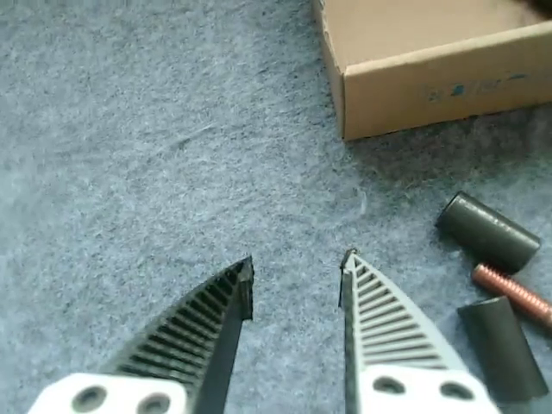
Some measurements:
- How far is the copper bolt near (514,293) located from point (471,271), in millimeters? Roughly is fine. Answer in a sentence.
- In the real scene, the copper bolt near (514,293) and point (471,271) are separated by 17 millimetres, point to point.
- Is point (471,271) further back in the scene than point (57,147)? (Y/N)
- N
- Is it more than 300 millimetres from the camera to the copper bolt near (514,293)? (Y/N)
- N
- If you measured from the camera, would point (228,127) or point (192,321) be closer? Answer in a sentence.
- Of point (192,321) and point (228,127), the one nearer the lens is point (192,321).
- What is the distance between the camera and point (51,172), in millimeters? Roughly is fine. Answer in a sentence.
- In camera coordinates, point (51,172) has a depth of 219 millimetres.
